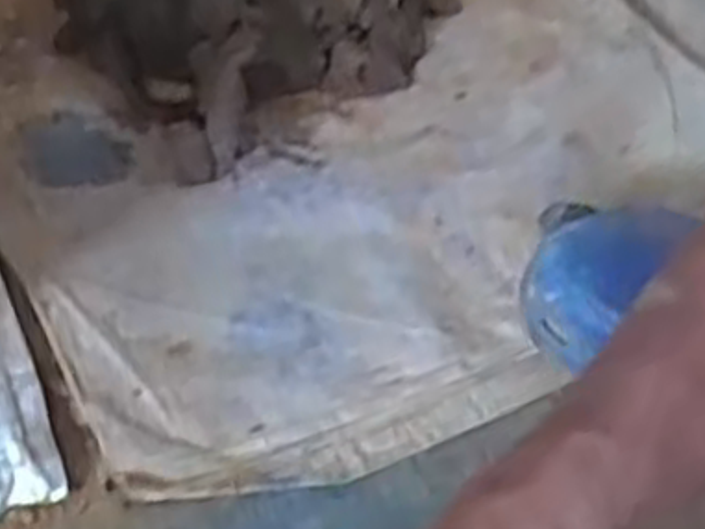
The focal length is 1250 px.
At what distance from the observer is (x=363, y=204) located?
700 mm

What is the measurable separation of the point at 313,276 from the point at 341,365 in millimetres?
58

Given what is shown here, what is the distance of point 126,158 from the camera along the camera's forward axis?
703 millimetres

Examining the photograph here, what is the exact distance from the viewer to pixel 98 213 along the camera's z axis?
2.239 ft

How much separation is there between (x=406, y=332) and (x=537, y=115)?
0.599 feet

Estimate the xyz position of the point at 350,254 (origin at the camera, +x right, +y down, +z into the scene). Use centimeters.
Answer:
(-0.2, -0.5, 67.6)

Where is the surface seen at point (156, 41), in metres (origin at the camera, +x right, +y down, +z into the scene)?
(-0.121, -0.136, 0.772)

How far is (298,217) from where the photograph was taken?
0.693 metres

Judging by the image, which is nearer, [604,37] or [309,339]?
[309,339]

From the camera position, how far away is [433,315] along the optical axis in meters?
0.651

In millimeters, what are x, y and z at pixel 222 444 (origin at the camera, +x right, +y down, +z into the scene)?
(-62, 87, 590)

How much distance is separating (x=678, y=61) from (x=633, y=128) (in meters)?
0.074

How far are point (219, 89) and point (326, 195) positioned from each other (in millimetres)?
86

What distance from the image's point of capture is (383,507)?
0.578m

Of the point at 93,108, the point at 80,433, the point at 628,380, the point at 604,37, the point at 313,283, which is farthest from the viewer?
the point at 604,37

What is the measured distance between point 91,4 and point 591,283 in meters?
0.344

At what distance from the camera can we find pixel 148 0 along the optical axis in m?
0.751

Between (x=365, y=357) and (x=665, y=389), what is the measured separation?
0.302 m

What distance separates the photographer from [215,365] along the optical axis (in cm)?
62.3

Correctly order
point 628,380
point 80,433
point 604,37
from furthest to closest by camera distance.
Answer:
point 604,37 → point 80,433 → point 628,380

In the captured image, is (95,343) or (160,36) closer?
(95,343)

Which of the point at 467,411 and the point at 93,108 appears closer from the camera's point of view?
the point at 467,411

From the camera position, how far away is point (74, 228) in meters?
0.676
